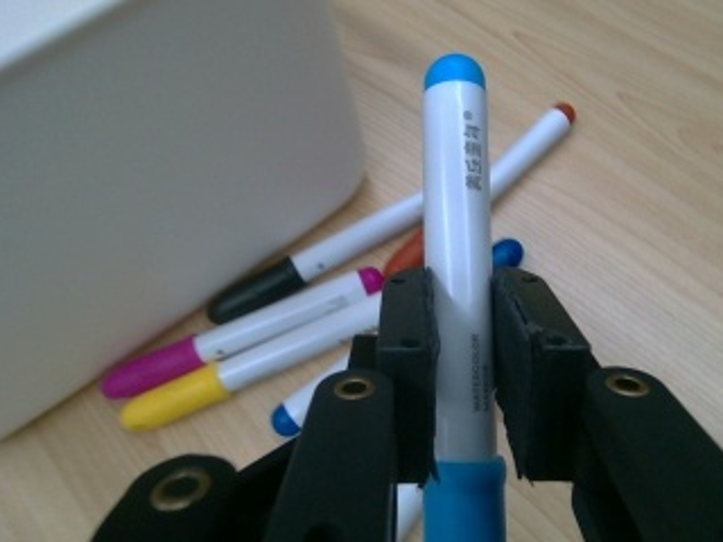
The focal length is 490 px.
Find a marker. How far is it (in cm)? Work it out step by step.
Location: (157, 366)
Opposite edges: (102, 390), (379, 275)
Size in pixels = √((379 - 102)² + (390 - 275)²) = 300 px
True size ≈ 13.1 cm
Depth = focal length × true size / size in pixels = 490 × 13.1 / 300 = 21.4 cm
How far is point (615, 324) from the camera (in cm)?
22.1
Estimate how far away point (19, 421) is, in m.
0.20
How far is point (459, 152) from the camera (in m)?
0.11
